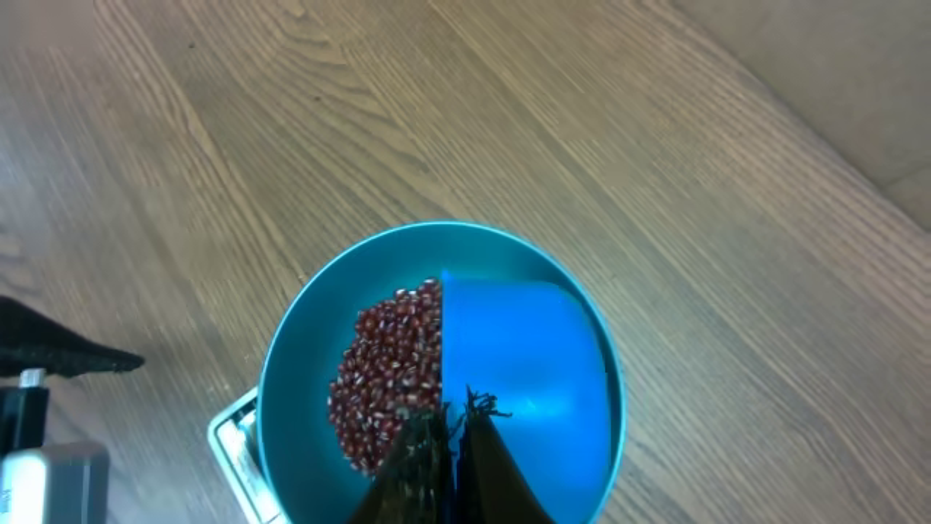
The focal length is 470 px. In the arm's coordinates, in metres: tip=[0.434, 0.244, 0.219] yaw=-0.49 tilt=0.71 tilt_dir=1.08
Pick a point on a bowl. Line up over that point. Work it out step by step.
Bowl: at (303, 382)
Where the gripper would land: (462, 407)
Gap right in the image ~ -0.082 m
Gap up in the image ~ 0.014 m
Image right, in the arm's axes = (cos(yaw), sin(yaw)) = (cos(-0.49), sin(-0.49)) = (0.882, -0.471)
Image up, in the arm's axes = (-sin(yaw), cos(yaw)) = (0.471, 0.882)
Move = gap right * image right + gap up * image up = -0.082 * (0.882, -0.471) + 0.014 * (0.471, 0.882) = (-0.066, 0.051) m
Goal = tip + move = (0.434, 0.244) + (-0.066, 0.051) = (0.368, 0.295) m
Length of the move = sqrt((-0.066)**2 + 0.051**2) = 0.083 m
Lined up before moving (within 0.02 m)? 0.083 >= 0.02, so no
